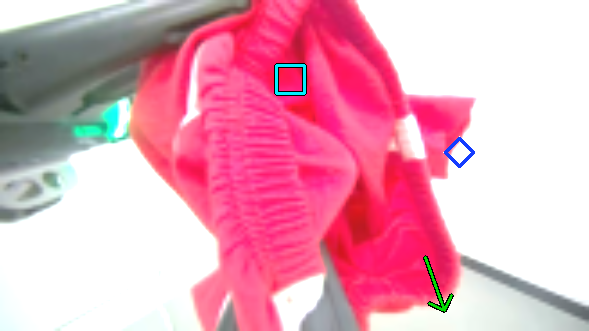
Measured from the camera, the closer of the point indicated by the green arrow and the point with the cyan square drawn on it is the point with the cyan square drawn on it.
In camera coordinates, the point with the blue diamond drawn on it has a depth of 0.553 meters.
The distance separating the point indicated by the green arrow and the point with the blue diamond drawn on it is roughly 0.401 meters.
